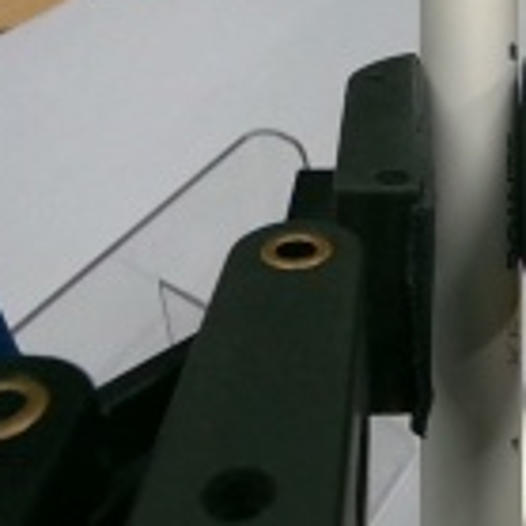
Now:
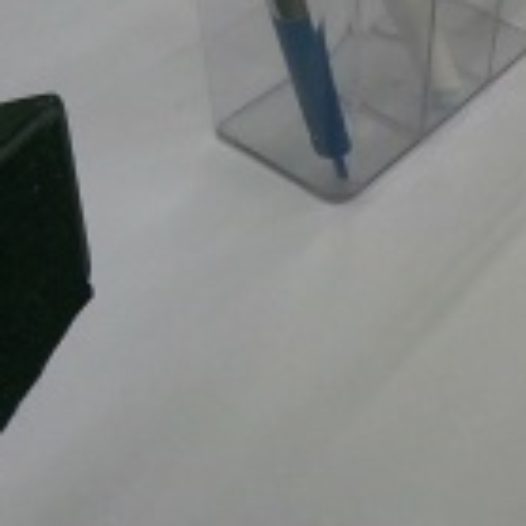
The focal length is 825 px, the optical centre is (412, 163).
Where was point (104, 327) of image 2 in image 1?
out of view
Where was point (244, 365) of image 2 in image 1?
out of view
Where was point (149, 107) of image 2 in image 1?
out of view
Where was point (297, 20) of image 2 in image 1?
out of view
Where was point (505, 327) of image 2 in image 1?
out of view
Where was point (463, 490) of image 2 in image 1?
out of view
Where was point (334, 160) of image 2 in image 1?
out of view
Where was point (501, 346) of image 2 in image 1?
out of view
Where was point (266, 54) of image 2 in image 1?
out of view
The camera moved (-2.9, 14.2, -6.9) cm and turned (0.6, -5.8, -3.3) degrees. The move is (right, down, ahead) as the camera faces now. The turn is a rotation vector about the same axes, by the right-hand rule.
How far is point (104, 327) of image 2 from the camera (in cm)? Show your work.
Match in image 1: out of view, so can't triangulate
Estimated depth ≈ 21.9 cm
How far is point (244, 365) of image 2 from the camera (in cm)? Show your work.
Match in image 1: out of view, so can't triangulate
Estimated depth ≈ 21.2 cm
